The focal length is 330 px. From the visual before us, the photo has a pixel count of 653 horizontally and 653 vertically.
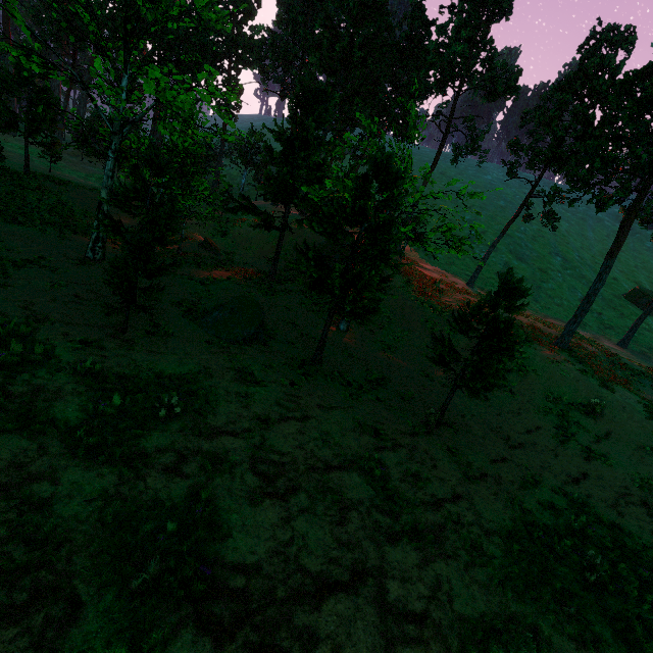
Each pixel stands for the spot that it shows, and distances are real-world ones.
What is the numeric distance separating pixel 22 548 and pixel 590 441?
18783 mm

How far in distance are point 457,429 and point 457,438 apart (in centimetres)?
69

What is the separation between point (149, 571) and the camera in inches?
196

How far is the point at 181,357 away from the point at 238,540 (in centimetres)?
681

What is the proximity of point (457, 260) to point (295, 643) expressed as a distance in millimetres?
45660

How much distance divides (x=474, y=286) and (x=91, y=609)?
39.8 metres

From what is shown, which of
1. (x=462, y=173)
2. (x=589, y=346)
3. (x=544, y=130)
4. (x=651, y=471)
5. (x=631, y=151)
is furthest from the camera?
(x=462, y=173)

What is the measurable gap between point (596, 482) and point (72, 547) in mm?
15262

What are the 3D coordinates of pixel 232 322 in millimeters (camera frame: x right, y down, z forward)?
(-4092, -155, 14156)

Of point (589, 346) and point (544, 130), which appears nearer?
point (589, 346)

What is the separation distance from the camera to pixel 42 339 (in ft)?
31.1

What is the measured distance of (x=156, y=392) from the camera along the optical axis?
8992 mm

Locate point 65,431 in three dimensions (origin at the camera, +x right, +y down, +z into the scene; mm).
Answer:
(-5492, 2203, 6879)

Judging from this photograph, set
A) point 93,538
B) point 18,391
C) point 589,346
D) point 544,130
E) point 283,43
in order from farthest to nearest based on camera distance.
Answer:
point 283,43 > point 544,130 > point 589,346 > point 18,391 > point 93,538

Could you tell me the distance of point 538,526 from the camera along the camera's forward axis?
8.65 meters

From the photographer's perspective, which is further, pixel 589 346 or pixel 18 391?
pixel 589 346

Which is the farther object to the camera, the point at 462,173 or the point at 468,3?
the point at 462,173

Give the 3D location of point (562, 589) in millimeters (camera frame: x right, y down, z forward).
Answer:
(5225, 5812, 7223)

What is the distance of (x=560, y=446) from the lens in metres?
13.8

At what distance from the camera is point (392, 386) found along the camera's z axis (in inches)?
581

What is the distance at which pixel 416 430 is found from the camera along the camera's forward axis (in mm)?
11672

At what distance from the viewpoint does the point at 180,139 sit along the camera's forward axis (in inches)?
722

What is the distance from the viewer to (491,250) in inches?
1366
